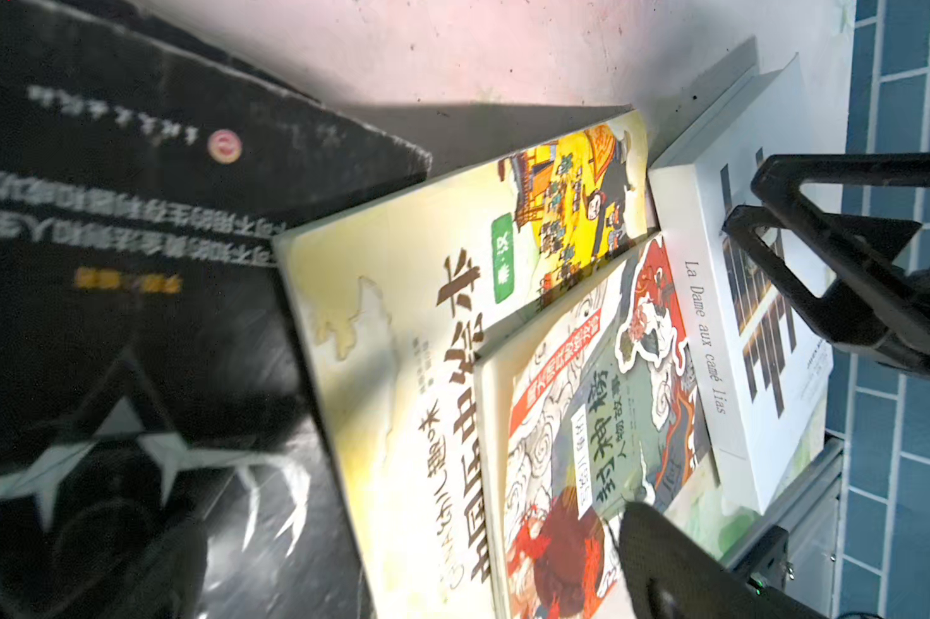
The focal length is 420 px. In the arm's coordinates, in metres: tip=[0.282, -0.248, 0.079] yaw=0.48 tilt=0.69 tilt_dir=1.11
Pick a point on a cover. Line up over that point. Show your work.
Cover: at (593, 421)
Going straight down, the gripper lands at: (362, 461)
Offset right in the image: about 0.135 m
Offset up in the image: about -0.029 m (measured parallel to the ground, though from here the point appears above the landing spot)
Image right, in the arm's axes = (cos(yaw), sin(yaw)) = (cos(0.48), sin(0.48)) = (0.887, 0.462)
Image up, in the arm's axes = (-sin(yaw), cos(yaw)) = (-0.462, 0.887)
Move = offset right * image right + offset up * image up = 0.135 * (0.887, 0.462) + (-0.029) * (-0.462, 0.887) = (0.133, 0.037) m
Goal = tip + move = (0.282, -0.248) + (0.133, 0.037) = (0.415, -0.211) m
Length of the move = sqrt(0.133^2 + 0.037^2) = 0.138 m
Lined up already (within 0.02 m)? 0.138 >= 0.02, so no
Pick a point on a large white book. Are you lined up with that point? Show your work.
Large white book: at (762, 360)
Going straight down, the gripper lands at: (362, 461)
Offset right in the image: about 0.317 m
Offset up in the image: about -0.025 m (measured parallel to the ground, though from here the point appears above the landing spot)
Image right, in the arm's axes = (cos(yaw), sin(yaw)) = (cos(0.48), sin(0.48)) = (0.887, 0.462)
Image up, in the arm's axes = (-sin(yaw), cos(yaw)) = (-0.462, 0.887)
Move = offset right * image right + offset up * image up = 0.317 * (0.887, 0.462) + (-0.025) * (-0.462, 0.887) = (0.293, 0.124) m
Goal = tip + move = (0.282, -0.248) + (0.293, 0.124) = (0.575, -0.124) m
Length of the move = sqrt(0.293^2 + 0.124^2) = 0.318 m
Lined up (within 0.02 m)? 0.318 >= 0.02, so no
